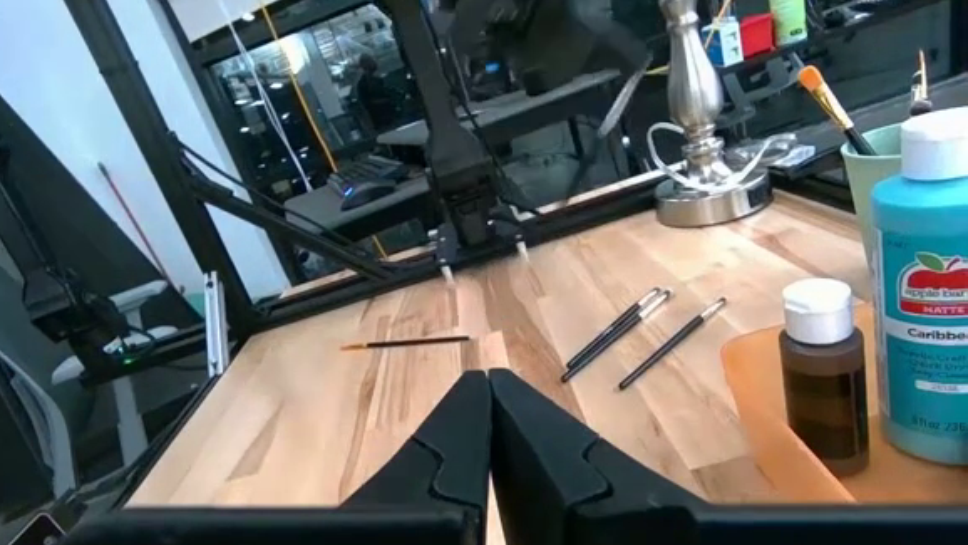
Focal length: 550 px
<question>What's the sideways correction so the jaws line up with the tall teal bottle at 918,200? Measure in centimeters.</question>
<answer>Measured left/right from the fingertips, the tall teal bottle at 918,200 sits 18.2 cm to the right.</answer>
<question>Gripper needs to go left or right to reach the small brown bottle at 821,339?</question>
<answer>Relative to the gripper, the small brown bottle at 821,339 is on the right.</answer>
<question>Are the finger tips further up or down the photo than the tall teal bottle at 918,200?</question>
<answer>In the photo, the finger tips appear further down.</answer>
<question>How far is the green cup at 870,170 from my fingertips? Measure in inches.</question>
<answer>The green cup at 870,170 sits 15.2 in from the gripper's fingertips.</answer>
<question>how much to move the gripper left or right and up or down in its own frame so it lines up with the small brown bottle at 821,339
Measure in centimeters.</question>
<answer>To center the small brown bottle at 821,339 on the tool axis, the gripper moves 16.2 cm to the right and 5.0 cm down.</answer>
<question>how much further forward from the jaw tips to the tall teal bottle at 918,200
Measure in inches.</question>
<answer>The approach-axis offset between the TCP and the tall teal bottle at 918,200 is 4.8 in.</answer>
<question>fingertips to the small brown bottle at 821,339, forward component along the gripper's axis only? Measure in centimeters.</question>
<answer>The axial distance from the jaws to the small brown bottle at 821,339 is 12.8 cm.</answer>
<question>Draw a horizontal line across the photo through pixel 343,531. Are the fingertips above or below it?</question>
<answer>The fingertips appear above pixel 343,531 in the photo.</answer>
